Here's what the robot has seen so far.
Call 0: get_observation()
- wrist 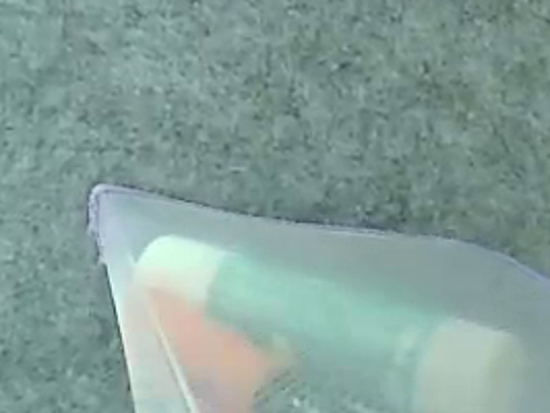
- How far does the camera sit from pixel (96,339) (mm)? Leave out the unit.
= 267
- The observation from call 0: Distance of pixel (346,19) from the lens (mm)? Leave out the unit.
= 325
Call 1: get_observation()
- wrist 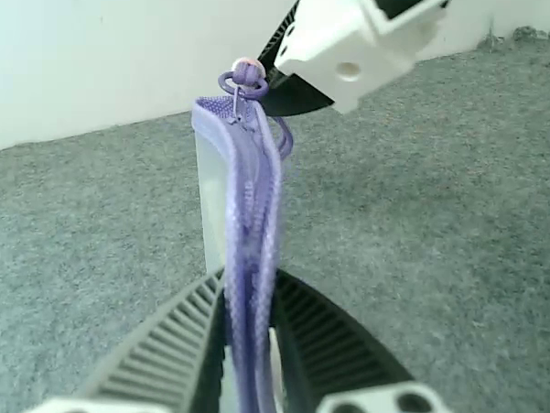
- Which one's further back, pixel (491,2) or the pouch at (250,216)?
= pixel (491,2)
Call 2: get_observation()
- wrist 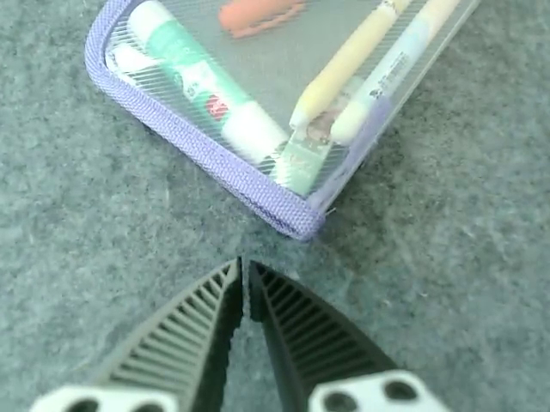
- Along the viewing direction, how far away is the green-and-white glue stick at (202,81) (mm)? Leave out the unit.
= 154
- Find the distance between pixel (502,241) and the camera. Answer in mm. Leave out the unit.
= 164
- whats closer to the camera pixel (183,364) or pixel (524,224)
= pixel (183,364)
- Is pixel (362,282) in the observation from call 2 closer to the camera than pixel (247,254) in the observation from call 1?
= No.
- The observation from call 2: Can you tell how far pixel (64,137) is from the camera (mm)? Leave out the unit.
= 163
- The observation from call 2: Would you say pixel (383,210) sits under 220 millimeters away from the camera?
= Yes.
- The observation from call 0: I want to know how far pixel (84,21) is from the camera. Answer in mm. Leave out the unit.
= 300
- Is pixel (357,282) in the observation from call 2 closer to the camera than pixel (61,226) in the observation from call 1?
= Yes.
